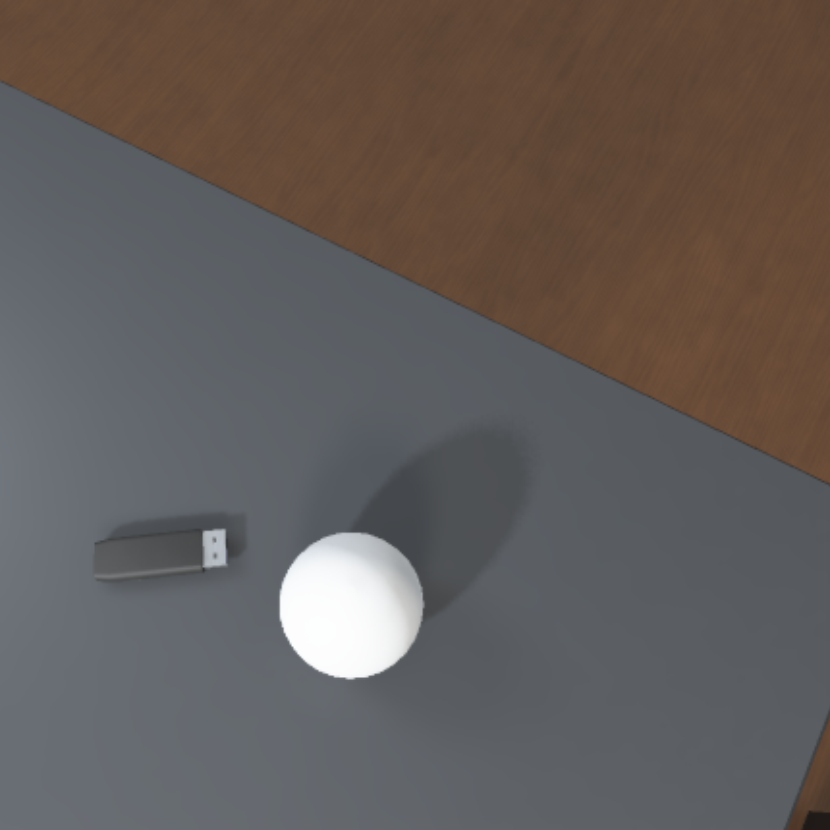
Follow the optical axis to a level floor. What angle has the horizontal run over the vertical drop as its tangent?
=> 24 deg
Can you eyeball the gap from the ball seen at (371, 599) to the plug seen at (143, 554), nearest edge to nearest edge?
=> 3 cm
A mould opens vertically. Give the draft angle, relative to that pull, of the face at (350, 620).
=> 67 deg
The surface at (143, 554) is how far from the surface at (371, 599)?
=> 10 cm
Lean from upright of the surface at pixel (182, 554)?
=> 90 deg
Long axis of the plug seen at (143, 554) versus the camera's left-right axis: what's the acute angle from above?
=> 8 deg
